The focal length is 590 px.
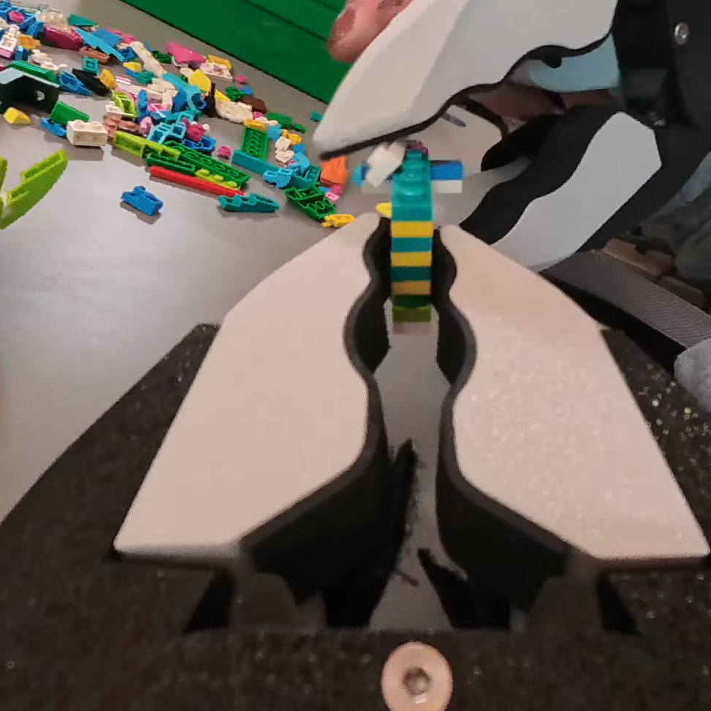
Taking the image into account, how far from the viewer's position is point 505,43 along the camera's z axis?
0.125 meters

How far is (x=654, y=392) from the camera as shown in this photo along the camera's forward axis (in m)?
0.081

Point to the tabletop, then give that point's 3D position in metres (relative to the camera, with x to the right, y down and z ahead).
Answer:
(102,297), at (-0.092, -0.025, 0.229)

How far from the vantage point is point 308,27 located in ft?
1.525

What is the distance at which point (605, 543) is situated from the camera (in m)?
0.066

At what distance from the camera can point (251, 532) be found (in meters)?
0.070

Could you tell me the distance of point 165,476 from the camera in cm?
7.6

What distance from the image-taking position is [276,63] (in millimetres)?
493
